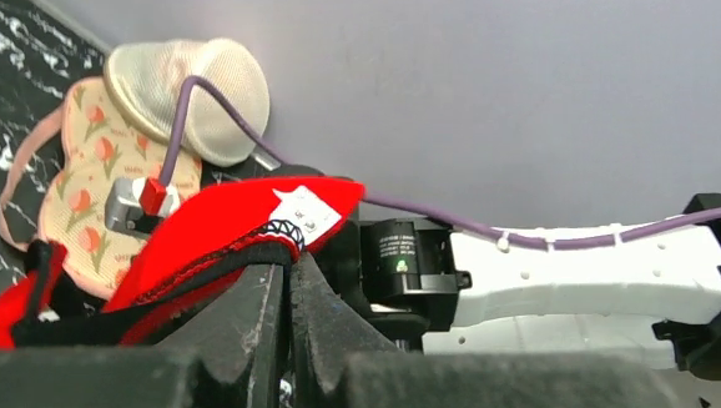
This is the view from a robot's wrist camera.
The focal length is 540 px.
**What depth would a depth sensor at the camera report for point (514, 125)? Use m. Round it. Answer in JSON.**
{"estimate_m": 0.66}

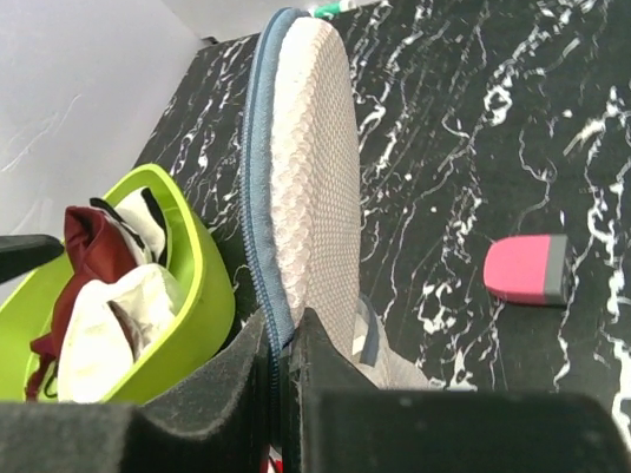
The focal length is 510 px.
**What depth would a depth sensor at the camera report for point (257, 168)? Use m. Round it. Answer in JSON.**
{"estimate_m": 0.13}

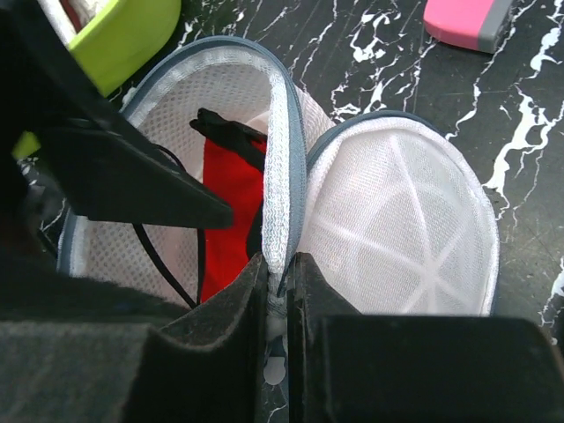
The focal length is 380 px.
**What depth would a depth sensor at the camera report for point (314, 111)? Use m. Round it. Answer in JSON.**
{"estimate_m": 0.17}

